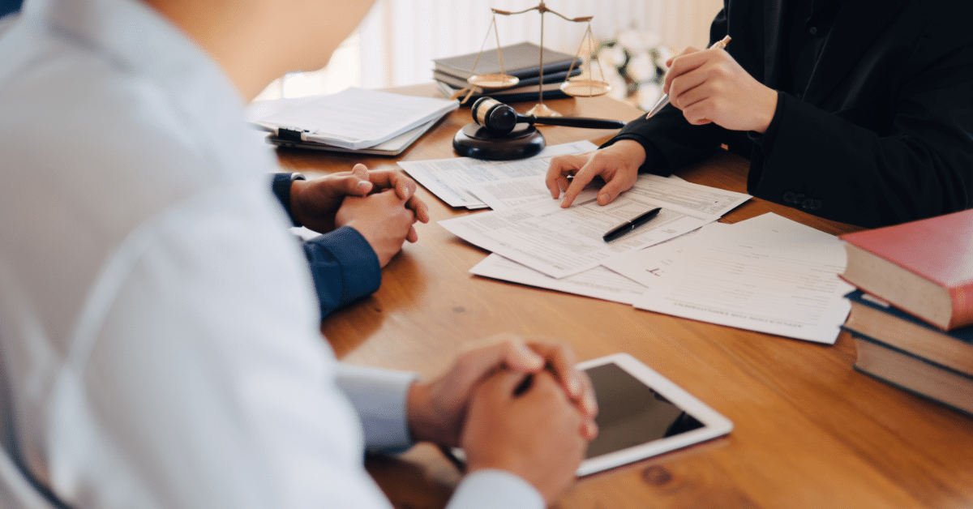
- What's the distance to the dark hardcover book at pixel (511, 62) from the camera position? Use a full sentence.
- The depth of the dark hardcover book at pixel (511, 62) is 1.4 m.
